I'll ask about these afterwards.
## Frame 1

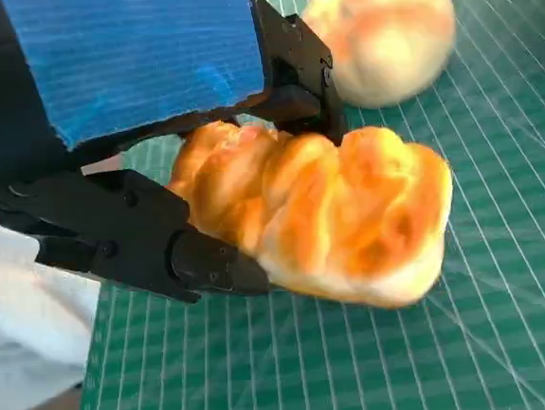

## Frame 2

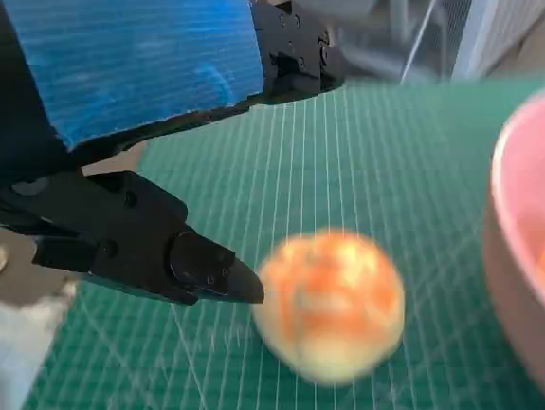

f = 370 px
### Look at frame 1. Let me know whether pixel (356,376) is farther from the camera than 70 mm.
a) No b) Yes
b

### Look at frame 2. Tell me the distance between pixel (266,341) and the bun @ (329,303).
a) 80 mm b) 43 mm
b

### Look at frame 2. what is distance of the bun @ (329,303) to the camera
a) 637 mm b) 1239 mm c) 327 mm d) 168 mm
d

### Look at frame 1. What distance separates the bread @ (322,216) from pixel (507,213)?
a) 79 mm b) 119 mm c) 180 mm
a

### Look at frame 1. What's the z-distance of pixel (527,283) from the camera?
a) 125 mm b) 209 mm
a

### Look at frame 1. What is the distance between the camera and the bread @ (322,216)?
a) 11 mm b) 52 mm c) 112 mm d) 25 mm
c

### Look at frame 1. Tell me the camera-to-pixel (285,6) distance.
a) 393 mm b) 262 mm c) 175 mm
b

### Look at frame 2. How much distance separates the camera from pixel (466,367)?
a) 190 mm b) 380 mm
a

